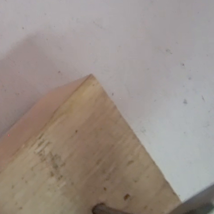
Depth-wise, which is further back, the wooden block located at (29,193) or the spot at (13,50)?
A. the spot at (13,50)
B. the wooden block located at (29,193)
A
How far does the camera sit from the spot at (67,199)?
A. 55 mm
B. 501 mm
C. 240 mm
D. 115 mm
D
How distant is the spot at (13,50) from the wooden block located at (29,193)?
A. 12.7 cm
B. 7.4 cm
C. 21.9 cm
B
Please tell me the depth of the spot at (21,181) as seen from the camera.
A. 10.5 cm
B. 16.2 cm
A
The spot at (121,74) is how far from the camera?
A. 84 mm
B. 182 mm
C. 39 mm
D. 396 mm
B
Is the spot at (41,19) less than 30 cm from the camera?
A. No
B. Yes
B
